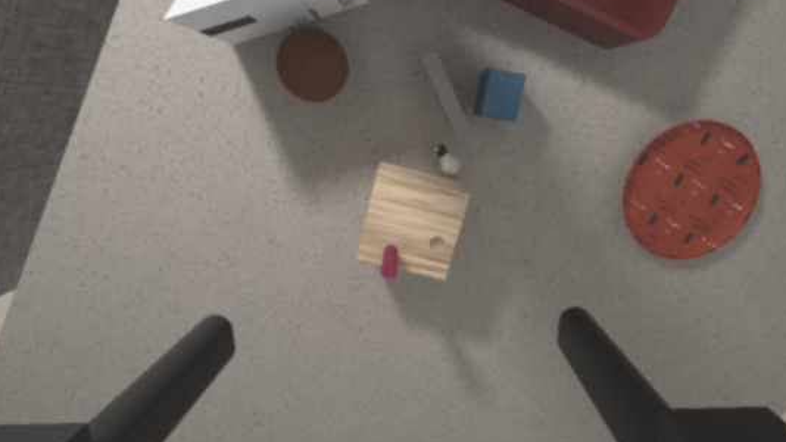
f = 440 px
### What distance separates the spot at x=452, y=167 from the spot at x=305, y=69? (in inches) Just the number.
6.7

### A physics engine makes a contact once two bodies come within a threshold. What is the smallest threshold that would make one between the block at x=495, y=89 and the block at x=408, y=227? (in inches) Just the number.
2.8

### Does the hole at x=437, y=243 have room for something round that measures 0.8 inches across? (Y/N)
N

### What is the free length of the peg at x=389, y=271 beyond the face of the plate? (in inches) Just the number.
2.2

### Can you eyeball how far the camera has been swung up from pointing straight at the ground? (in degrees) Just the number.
14

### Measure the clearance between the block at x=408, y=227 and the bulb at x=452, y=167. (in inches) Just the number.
0.2

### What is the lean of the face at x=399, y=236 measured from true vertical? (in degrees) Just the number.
89

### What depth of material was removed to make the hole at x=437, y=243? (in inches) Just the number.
0.2

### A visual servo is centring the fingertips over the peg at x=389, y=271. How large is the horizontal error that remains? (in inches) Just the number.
2.4

